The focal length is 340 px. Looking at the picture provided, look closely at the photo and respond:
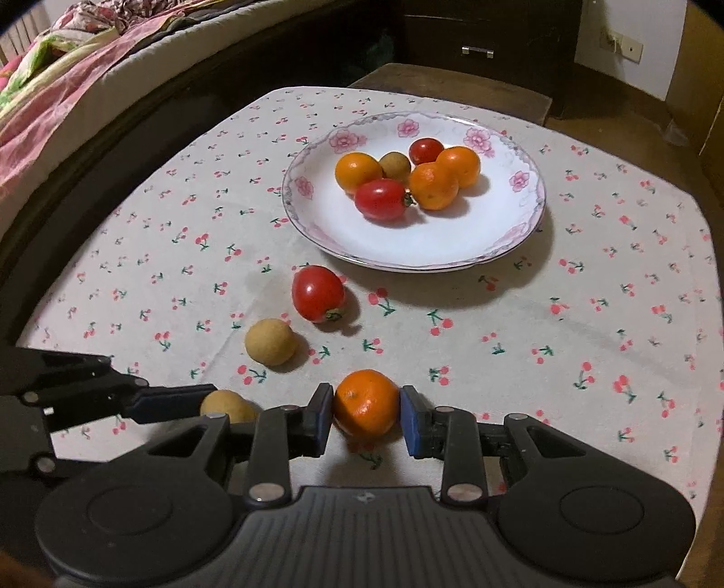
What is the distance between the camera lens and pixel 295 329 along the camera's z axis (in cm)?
20.5

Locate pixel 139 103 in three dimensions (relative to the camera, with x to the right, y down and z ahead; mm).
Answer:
(-303, -283, 308)

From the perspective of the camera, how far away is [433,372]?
18.2cm

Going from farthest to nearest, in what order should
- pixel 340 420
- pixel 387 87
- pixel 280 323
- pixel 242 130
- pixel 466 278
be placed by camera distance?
pixel 387 87
pixel 242 130
pixel 466 278
pixel 280 323
pixel 340 420

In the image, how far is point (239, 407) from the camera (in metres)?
0.160

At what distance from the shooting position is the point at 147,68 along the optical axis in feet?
0.927

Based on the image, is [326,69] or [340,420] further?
[326,69]

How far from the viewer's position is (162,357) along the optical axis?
8.06 inches

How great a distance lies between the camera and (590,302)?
0.188 m

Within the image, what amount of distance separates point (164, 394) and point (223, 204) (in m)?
0.194

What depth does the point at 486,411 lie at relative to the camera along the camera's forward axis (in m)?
0.167

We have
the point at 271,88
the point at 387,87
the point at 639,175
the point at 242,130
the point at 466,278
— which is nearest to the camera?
the point at 466,278

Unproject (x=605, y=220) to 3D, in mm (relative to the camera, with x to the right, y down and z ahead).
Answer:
(200, -78, 221)

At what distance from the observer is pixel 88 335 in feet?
0.723

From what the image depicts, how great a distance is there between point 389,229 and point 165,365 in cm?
18.3

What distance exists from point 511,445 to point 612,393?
0.441 feet

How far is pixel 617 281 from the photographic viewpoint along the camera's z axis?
192mm

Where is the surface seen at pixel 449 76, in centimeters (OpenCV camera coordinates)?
(12.9, -36.7, 41.3)

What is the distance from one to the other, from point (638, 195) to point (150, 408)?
0.415 meters

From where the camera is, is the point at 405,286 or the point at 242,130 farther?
the point at 242,130

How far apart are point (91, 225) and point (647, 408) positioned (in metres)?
0.564

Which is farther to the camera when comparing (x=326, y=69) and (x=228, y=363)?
(x=326, y=69)

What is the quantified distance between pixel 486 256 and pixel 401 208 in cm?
7.3
